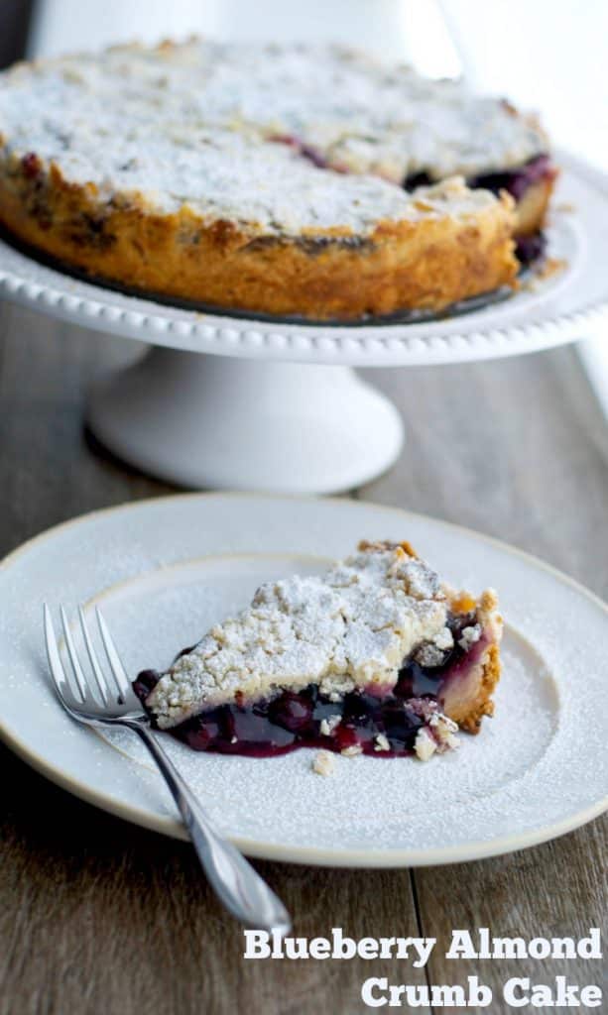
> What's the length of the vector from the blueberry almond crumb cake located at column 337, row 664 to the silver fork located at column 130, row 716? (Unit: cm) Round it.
7 cm.
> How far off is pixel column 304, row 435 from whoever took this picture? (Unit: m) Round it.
0.89 m.
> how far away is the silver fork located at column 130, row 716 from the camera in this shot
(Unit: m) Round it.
0.63 m.
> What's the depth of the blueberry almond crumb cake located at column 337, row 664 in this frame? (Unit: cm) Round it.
64 cm.
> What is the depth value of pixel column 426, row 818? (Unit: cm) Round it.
61 cm.
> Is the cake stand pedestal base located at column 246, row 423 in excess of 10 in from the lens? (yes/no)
Yes.
